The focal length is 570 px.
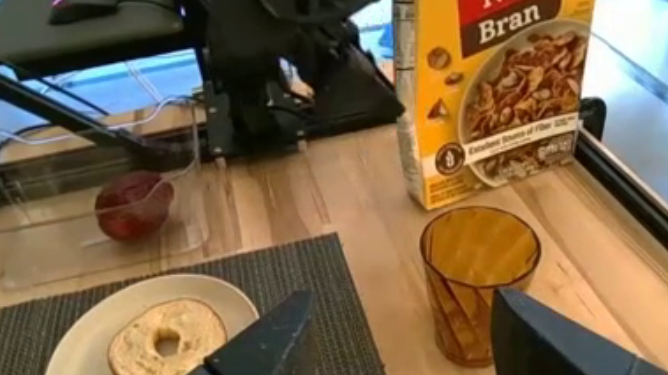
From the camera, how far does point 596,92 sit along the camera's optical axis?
103.48 inches

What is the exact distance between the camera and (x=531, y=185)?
0.658 meters

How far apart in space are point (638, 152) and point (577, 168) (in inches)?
71.13

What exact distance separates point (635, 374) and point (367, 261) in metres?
0.524

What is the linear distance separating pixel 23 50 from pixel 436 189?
76.1 centimetres

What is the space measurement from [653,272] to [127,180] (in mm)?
554

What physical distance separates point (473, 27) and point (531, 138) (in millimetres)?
169

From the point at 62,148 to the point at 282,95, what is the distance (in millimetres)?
304

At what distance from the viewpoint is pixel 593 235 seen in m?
0.583

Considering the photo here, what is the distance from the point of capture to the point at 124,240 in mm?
637

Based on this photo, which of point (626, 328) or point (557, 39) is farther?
point (557, 39)

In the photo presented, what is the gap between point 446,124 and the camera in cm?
59.6

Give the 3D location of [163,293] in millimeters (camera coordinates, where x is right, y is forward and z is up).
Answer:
(-166, 557, -104)

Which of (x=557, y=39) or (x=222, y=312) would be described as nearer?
(x=222, y=312)

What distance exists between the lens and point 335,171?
72.1cm

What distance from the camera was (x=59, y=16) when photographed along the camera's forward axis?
1.065 metres

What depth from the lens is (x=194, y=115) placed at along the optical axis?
80.9 centimetres

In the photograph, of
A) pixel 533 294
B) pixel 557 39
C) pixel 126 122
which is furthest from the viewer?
pixel 126 122

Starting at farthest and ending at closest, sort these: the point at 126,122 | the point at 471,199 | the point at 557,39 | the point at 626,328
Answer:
the point at 126,122 → the point at 471,199 → the point at 557,39 → the point at 626,328

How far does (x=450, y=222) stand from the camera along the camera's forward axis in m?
0.460

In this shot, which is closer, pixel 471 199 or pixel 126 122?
pixel 471 199

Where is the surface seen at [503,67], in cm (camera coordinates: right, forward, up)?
(17.3, 58.5, 12.2)

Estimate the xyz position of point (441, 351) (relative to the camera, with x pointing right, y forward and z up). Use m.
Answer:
(0.094, 0.490, -0.143)
